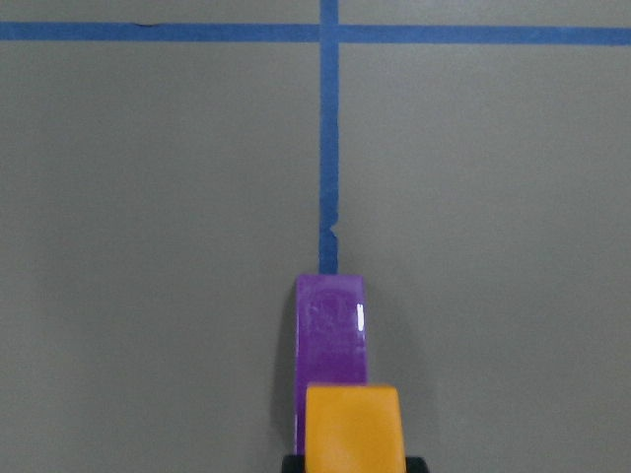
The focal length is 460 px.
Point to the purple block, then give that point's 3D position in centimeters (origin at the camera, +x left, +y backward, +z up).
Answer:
[330, 320], at (-0.6, -20.0, -3.8)

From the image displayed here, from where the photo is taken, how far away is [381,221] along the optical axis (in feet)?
0.762

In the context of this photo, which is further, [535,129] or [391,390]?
[535,129]

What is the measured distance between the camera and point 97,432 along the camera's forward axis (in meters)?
0.221

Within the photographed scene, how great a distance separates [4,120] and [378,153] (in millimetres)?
192

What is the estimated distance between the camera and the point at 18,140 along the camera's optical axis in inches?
9.11

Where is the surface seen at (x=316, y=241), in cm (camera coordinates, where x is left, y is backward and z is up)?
(0.0, -23.1, -0.3)

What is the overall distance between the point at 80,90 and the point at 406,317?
203mm

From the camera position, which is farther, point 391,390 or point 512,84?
point 512,84

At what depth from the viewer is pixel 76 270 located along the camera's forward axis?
22.7 centimetres

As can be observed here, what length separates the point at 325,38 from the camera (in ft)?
0.784

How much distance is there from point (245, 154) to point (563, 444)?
0.709 ft

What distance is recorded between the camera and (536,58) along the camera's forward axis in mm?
240

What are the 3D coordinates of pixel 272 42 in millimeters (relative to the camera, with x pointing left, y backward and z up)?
(23, -238, 100)

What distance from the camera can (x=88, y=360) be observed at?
0.224 m

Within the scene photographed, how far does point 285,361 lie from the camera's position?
22.6 cm

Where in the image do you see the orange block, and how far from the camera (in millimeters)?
(354, 425), 151 millimeters

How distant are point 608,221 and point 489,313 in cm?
7.9
